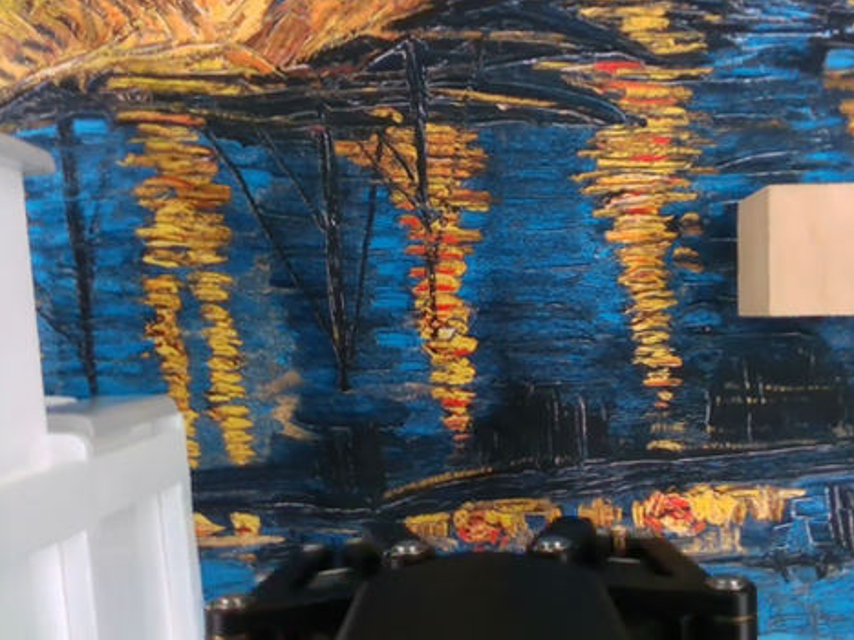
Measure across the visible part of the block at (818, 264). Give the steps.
Real size ≈ 5.9 cm
Opposite edges: (818, 185), (818, 315)
Size in pixels = 315 - 185 = 130 px
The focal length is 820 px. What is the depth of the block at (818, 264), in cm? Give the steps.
Depth = focal length · real size / size in pixels = 820 · 5.9 / 130 = 37.2 cm
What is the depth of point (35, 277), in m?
0.459
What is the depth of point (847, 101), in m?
0.435
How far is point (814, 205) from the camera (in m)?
0.380
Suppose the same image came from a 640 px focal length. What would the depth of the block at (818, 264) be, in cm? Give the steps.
Depth = focal length · real size / size in pixels = 640 · 5.9 / 130 = 29.0 cm
